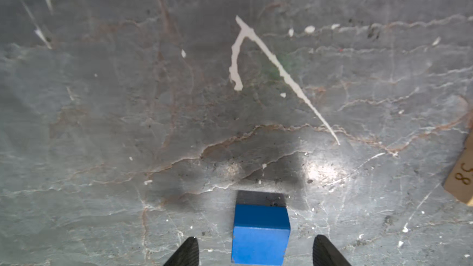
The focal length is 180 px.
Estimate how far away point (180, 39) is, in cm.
7.2
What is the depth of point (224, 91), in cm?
8.0
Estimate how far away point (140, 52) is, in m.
0.073
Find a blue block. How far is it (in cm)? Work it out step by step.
Pixel: (261, 244)
Edge pixels: (233, 233), (288, 237)
Apparent size = √((288 - 233)² + (237 - 233)²) = 55 px
True size ≈ 2.9 cm
Distance from the camera = focal length · true size / apparent size = 180 · 2.9 / 55 = 9.5 cm
